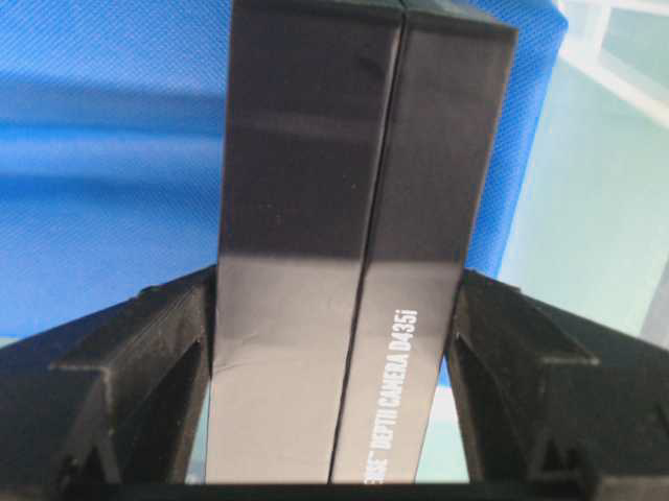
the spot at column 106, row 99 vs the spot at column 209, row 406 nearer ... the spot at column 209, row 406
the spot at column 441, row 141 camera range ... 12.3 centimetres
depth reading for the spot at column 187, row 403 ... 12.9 centimetres
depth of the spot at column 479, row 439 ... 12.3 centimetres
